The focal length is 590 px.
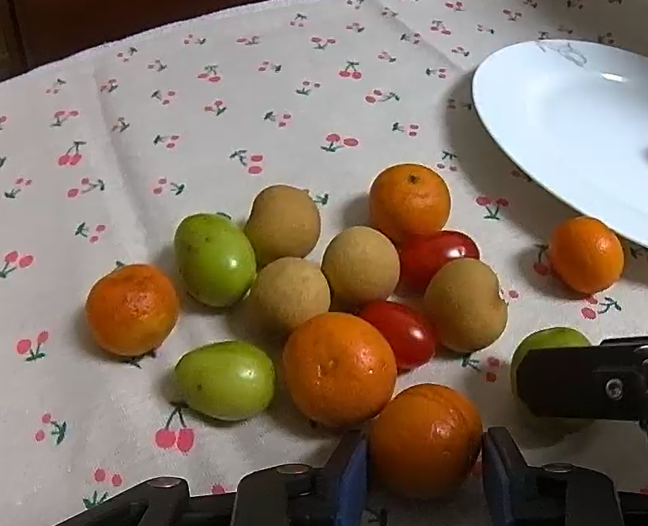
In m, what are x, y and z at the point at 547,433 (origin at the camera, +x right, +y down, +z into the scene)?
(0.070, 0.054, 0.172)

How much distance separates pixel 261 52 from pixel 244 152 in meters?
0.09

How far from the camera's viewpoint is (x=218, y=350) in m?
0.17

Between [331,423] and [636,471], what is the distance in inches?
3.90

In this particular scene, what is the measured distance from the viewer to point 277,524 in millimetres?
83

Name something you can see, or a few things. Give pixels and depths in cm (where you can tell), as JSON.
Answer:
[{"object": "white plate", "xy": [555, 126], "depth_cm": 28.2}, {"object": "green fruit", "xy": [549, 340]}]

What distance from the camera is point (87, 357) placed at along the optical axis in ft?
0.63

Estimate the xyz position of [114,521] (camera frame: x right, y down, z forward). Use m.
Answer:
(-0.037, 0.042, 0.088)

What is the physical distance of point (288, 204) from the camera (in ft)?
0.69

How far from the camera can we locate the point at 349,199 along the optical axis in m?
0.25

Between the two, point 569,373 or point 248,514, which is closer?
point 248,514

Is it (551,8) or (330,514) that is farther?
(551,8)

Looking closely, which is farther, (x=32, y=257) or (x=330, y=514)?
(x=32, y=257)

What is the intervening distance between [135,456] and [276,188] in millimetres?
106

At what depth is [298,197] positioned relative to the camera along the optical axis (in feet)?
0.70

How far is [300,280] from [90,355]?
79mm

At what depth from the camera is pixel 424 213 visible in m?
0.22

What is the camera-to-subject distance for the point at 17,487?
0.16 m
